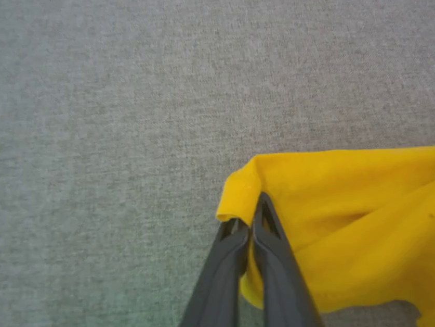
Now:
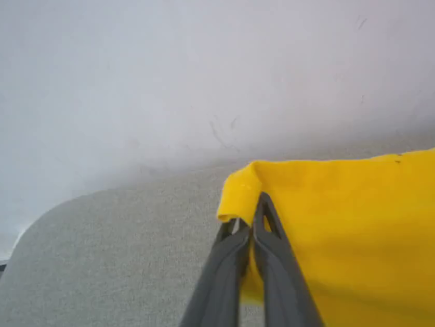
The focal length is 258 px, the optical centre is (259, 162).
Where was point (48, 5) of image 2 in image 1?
out of view
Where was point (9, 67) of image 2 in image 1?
out of view
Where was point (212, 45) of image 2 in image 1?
out of view
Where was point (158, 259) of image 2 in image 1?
[16, 22]
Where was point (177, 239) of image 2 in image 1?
[50, 0]
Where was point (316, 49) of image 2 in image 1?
out of view
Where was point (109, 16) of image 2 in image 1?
out of view
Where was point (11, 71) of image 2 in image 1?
out of view
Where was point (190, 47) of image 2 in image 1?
out of view
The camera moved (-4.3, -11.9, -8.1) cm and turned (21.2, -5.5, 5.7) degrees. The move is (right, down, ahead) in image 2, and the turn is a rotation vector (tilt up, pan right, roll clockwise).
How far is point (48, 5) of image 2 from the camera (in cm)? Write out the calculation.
In image 1: out of view, so can't triangulate
Depth by eye ≈ 29.0 cm
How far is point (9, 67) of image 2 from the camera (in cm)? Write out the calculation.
In image 1: out of view, so can't triangulate
Depth by eye ≈ 33.7 cm
